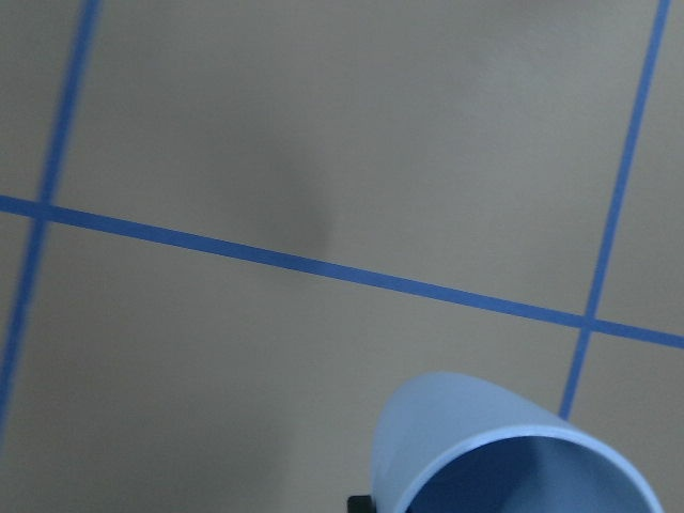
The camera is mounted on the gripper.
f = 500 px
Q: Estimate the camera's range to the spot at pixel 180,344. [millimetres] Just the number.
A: 337
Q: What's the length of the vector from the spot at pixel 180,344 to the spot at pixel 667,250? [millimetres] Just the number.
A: 382
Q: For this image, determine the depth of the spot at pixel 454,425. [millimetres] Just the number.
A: 179
